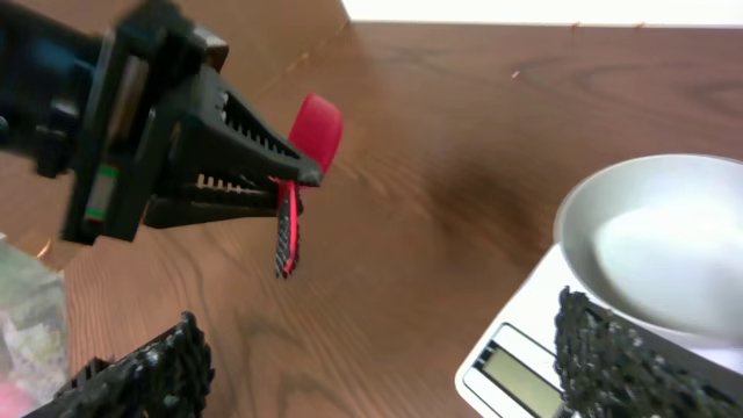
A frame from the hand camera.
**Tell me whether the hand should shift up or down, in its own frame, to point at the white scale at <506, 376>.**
down

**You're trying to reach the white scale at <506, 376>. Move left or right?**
right

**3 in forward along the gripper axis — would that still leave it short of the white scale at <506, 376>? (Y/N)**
Y

